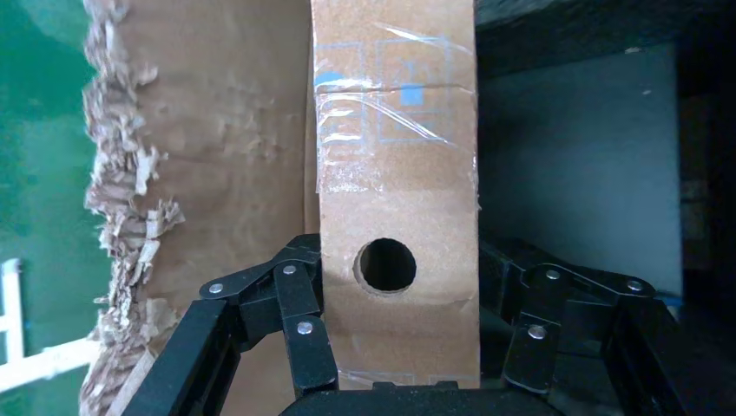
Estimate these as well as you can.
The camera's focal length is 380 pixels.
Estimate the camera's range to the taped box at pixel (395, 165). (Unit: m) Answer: 0.121
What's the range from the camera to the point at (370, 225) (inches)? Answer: 4.9
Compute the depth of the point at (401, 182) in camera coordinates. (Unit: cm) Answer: 12.1
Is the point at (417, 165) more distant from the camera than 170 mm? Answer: no
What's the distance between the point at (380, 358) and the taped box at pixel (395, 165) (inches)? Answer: 2.5
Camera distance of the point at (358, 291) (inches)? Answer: 4.9
